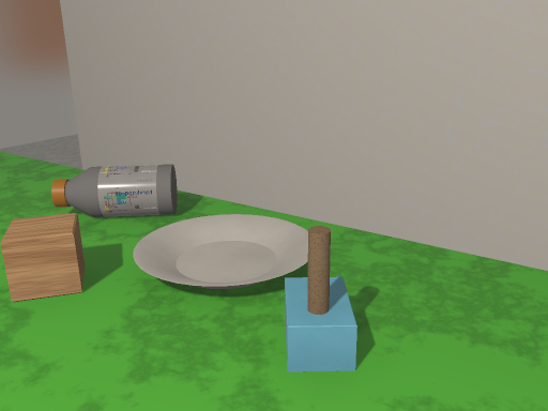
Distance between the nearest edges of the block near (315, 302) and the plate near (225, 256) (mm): 24 millimeters
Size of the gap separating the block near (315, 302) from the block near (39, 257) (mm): 161 millimeters
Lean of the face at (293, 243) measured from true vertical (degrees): 67 deg
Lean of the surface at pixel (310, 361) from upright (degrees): 0 deg
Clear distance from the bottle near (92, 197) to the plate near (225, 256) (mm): 51 millimeters
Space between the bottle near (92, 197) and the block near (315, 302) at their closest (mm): 229 millimeters
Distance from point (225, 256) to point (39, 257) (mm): 149 millimeters
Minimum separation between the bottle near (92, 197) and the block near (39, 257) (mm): 106 millimeters
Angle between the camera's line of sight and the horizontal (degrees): 19 deg
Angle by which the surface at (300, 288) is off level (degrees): 0 deg
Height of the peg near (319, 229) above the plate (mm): 52 millimeters
